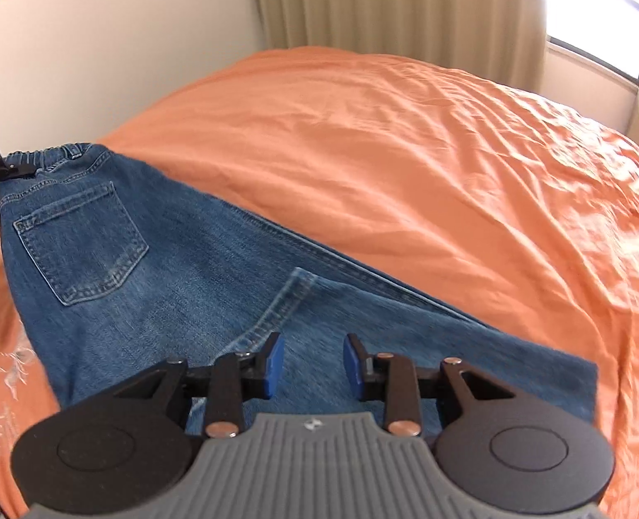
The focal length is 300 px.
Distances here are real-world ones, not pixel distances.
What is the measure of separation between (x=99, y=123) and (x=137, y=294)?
111.9cm

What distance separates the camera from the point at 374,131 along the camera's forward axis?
405mm

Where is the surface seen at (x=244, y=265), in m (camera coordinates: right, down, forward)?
(-0.068, 0.005, 0.279)

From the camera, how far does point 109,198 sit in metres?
0.325

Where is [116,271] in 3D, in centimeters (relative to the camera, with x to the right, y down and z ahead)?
(-20.4, 1.1, 26.7)

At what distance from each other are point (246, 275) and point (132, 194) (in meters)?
0.203

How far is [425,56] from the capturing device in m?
1.139

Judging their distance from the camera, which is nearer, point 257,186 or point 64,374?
point 64,374

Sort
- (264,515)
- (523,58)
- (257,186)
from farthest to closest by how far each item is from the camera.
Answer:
1. (523,58)
2. (257,186)
3. (264,515)

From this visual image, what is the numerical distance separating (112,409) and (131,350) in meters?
0.197

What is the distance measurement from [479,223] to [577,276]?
12.4cm

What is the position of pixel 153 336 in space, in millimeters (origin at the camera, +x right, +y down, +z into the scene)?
(-139, 63, 228)

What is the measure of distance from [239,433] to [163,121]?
0.629 m

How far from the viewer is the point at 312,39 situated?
4.390 ft

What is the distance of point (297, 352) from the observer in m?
0.220

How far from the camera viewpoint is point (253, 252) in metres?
0.286

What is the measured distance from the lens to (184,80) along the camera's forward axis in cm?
118.5

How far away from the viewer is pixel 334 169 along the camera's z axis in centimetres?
36.3

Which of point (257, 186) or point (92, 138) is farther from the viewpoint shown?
point (92, 138)

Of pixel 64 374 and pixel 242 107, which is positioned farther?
pixel 242 107

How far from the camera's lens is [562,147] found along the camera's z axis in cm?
42.0

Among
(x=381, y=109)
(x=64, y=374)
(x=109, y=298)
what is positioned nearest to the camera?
(x=64, y=374)

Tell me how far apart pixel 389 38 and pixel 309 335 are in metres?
1.470
